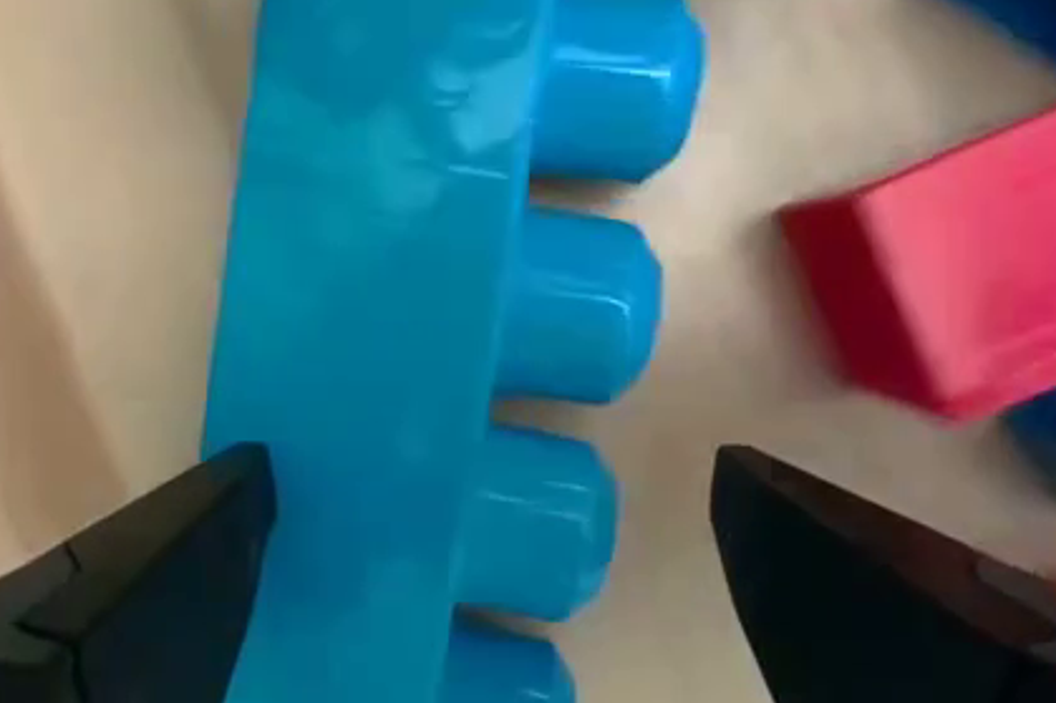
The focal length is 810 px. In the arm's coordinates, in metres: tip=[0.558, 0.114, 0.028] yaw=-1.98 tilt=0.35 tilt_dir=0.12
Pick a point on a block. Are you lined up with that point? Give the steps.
Block: at (407, 308)
Where the gripper would land: (490, 470)
Gap right in the picture: about -0.010 m
Gap up in the picture: about 0.022 m
Picture right, in the arm's axes = (cos(yaw), sin(yaw)) = (cos(-1.98), sin(-1.98)) = (-0.398, -0.917)
Picture up, in the arm's axes = (-sin(yaw), cos(yaw)) = (0.917, -0.398)
Move = gap right * picture right + gap up * picture up = -0.010 * (-0.398, -0.917) + 0.022 * (0.917, -0.398) = (0.024, 0.000) m
New position = tip + move = (0.558, 0.114) + (0.024, 0.000) = (0.582, 0.114) m
Length of the move = sqrt(0.024^2 + 0.000^2) = 0.024 m
Lined up (within 0.02 m)? 0.024 >= 0.02, so no
